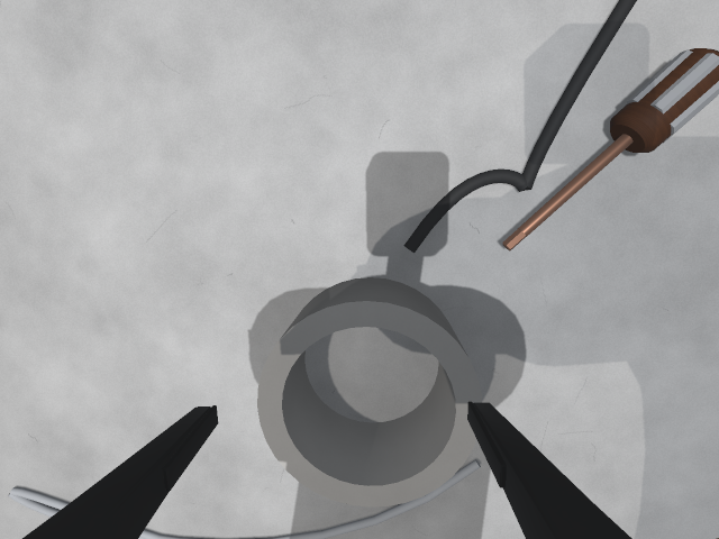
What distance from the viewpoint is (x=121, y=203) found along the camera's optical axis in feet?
0.643

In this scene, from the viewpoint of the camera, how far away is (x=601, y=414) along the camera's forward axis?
201 millimetres

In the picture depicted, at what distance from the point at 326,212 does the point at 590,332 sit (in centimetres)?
15.6

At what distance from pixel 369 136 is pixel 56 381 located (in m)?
0.236

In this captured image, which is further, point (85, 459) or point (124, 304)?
point (85, 459)

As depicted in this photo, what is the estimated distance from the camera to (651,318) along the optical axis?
0.189 meters

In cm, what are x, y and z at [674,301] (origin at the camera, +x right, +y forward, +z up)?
(16.4, 18.7, -1.7)

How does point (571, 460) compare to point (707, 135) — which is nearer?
point (707, 135)

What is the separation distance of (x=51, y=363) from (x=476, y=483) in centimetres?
26.6

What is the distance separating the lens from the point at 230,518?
0.229 meters

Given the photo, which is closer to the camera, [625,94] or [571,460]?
[625,94]

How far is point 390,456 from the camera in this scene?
0.180 meters

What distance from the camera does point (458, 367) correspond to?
0.150 meters

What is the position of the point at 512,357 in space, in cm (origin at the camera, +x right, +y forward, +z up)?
(8.5, 19.8, -4.9)

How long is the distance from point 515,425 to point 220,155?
22.0 centimetres

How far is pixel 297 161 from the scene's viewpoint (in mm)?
186

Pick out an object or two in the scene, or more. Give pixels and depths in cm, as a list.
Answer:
- screwdriver (644,121): 15.2 cm

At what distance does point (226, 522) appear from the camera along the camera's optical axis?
0.754 feet
